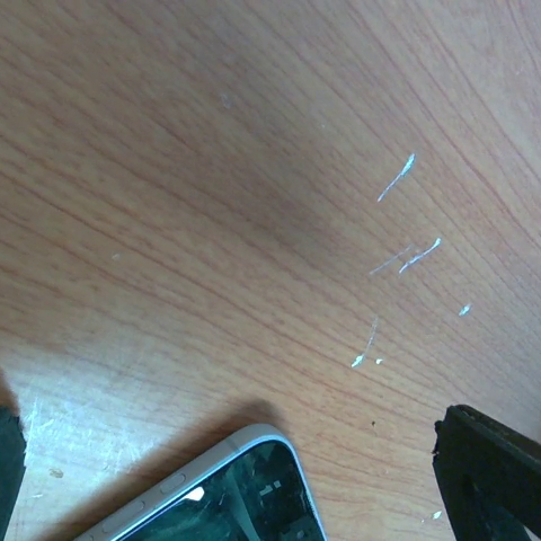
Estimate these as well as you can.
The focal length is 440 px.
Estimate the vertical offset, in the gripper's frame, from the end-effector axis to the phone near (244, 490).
1.4 in down

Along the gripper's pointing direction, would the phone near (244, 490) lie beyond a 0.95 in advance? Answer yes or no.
no

